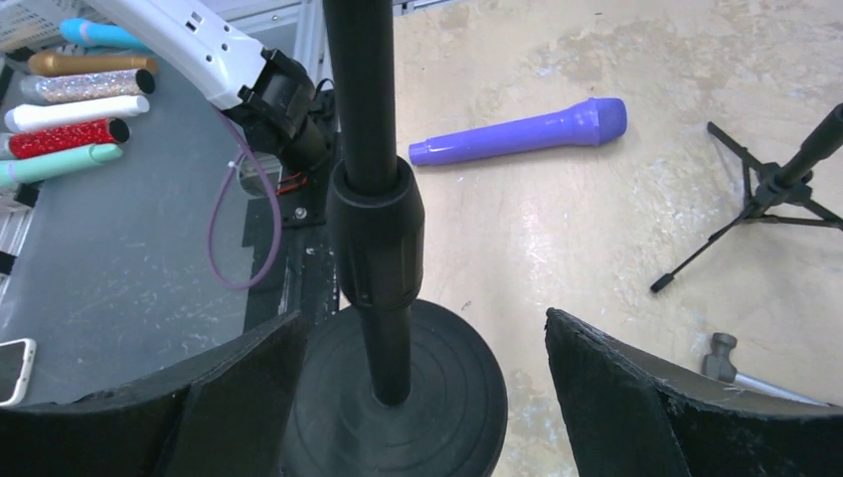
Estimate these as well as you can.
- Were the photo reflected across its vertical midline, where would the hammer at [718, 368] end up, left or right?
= left
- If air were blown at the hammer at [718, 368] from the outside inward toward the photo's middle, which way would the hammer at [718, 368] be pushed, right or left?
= left
